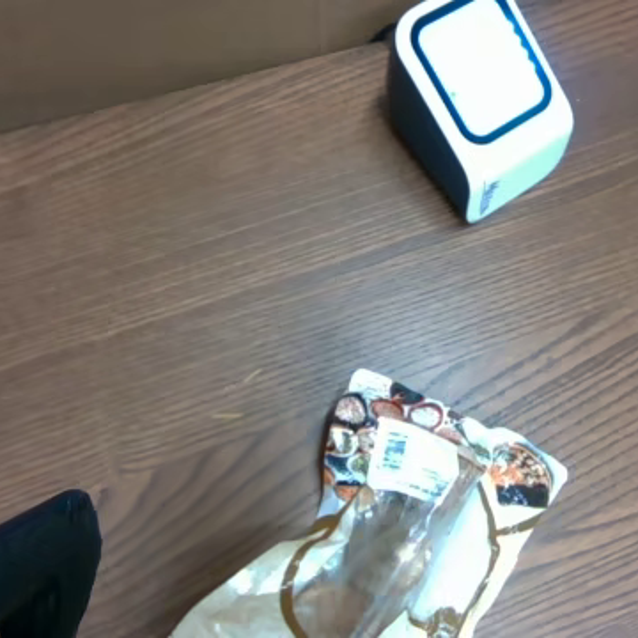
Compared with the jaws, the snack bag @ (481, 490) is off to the right.
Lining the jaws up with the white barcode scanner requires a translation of 0.053 m right and 0.034 m up.
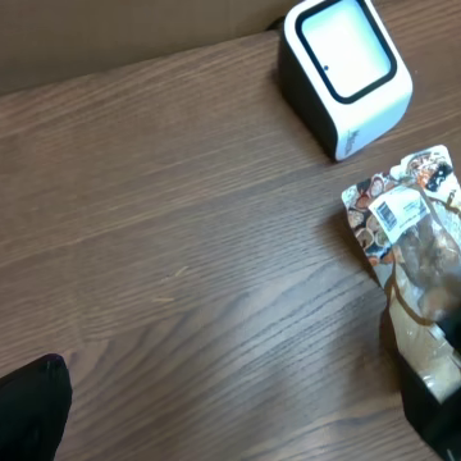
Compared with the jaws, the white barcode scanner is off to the right.
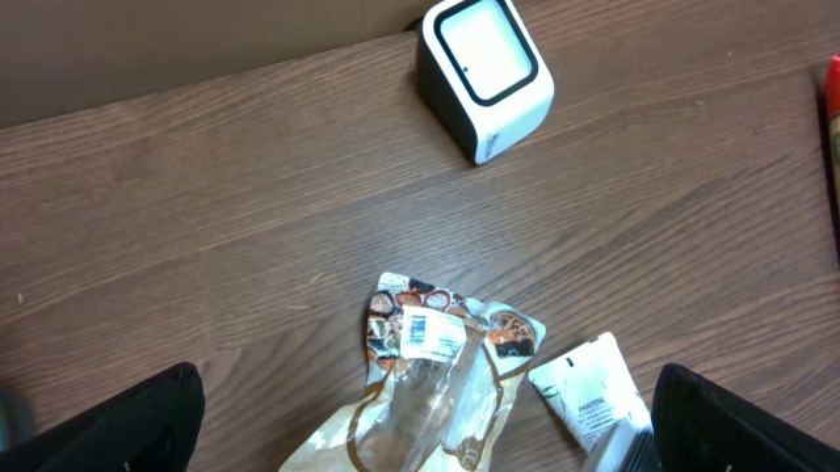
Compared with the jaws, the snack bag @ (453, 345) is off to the right.
